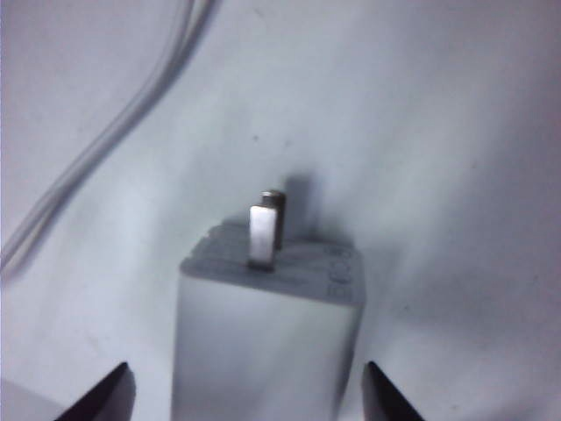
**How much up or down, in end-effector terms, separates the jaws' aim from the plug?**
1.9 centimetres up.

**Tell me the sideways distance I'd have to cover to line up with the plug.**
0.6 centimetres right.

